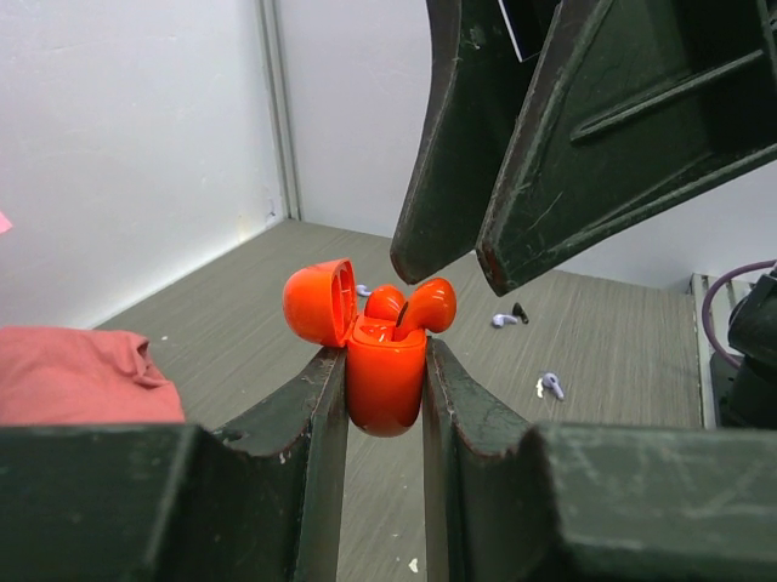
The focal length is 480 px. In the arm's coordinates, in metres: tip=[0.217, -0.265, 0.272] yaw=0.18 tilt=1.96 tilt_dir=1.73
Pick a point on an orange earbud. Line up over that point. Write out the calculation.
Orange earbud: pixel (430, 309)
Going straight down, the gripper lands at: (381, 346)
Gap right in the picture ≈ 0.014 m
Gap up in the picture ≈ -0.017 m (measured in the arm's xy plane; from this camera angle, the point appears above the landing spot)
Picture right, in the arm's axes = (cos(yaw), sin(yaw)) = (cos(0.18), sin(0.18)) = (0.984, 0.179)
Picture up, in the arm's axes = (-sin(yaw), cos(yaw)) = (-0.179, 0.984)
Move = gap right · picture right + gap up · picture up = 0.014 · (0.984, 0.179) + (-0.017) · (-0.179, 0.984) = (0.017, -0.014) m
New position = tip + move = (0.217, -0.265) + (0.017, -0.014) = (0.234, -0.279) m
Distance to move = √(0.017² + (-0.014)²) = 0.022 m
Lined up to begin with (within 0.02 m)? 0.022 ≥ 0.02, so no
